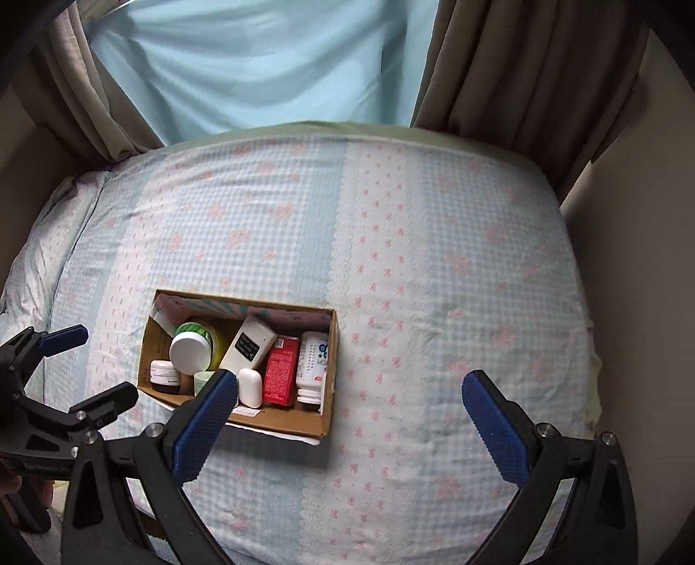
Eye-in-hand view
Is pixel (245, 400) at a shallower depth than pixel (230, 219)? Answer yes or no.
yes
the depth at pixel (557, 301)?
roughly 429 mm
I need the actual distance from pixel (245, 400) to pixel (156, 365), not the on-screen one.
roughly 157 mm
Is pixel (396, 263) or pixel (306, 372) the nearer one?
pixel (306, 372)
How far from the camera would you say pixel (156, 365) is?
roughly 326 mm
